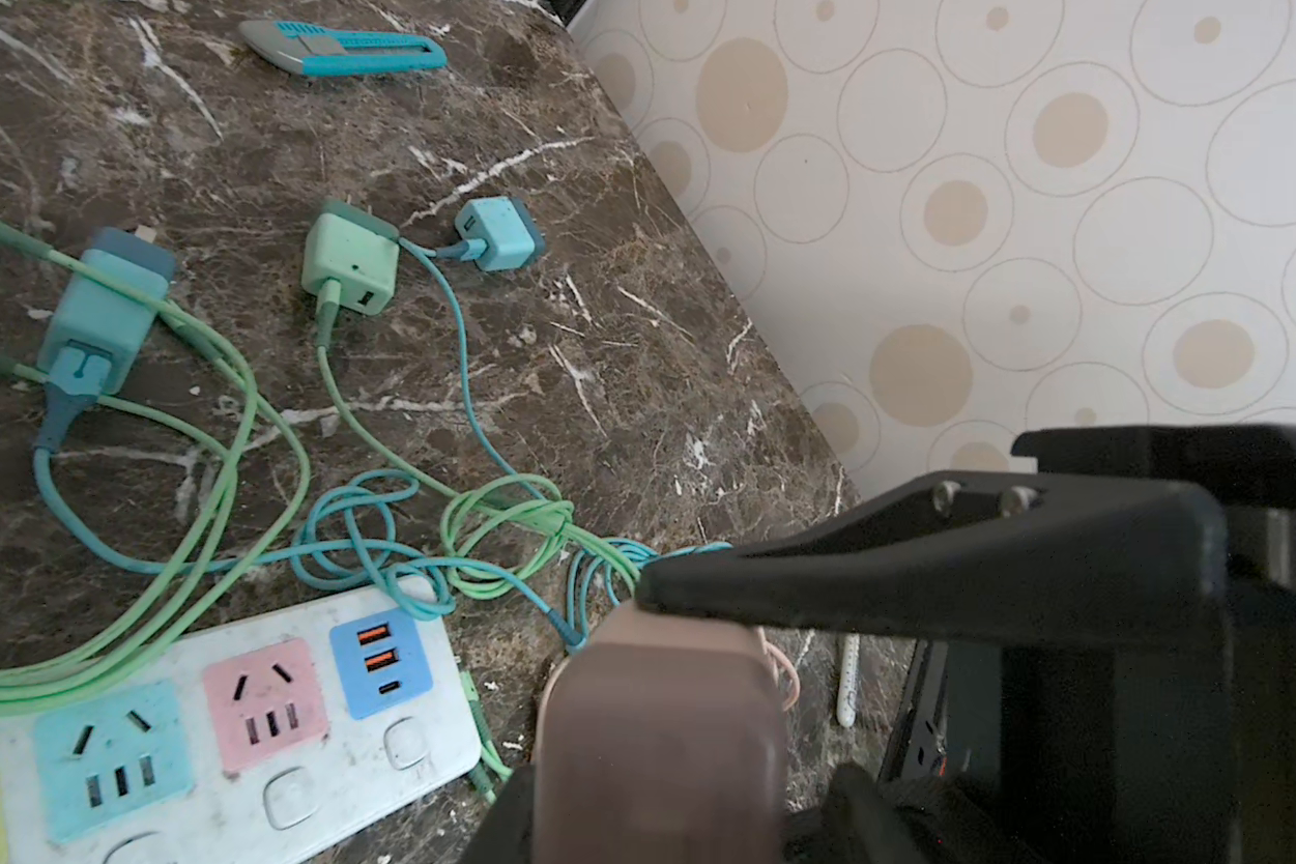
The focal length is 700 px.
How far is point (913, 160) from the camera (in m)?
0.679
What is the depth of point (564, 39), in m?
0.703
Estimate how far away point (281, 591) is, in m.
0.287
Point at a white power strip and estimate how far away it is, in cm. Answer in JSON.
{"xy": [24, 816], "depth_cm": 18.7}
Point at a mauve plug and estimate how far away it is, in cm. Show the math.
Location: (661, 752)
Endpoints: (533, 812), (783, 823)
Size in pixels = √((783 - 533)² + (823 - 812)²) = 250 px
True size ≈ 2.8 cm
Distance = focal length × true size / size in pixels = 700 × 2.8 / 250 = 7.8 cm
